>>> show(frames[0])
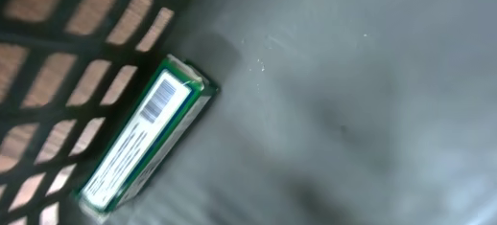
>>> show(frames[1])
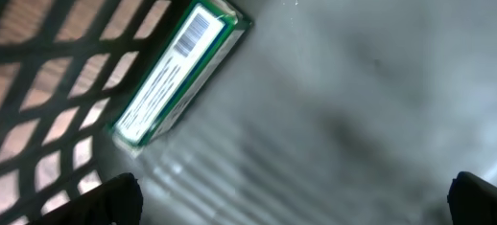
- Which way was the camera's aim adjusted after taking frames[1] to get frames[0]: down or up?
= up
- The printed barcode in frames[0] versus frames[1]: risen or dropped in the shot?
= dropped
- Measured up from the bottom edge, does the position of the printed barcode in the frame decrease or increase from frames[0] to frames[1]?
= increase
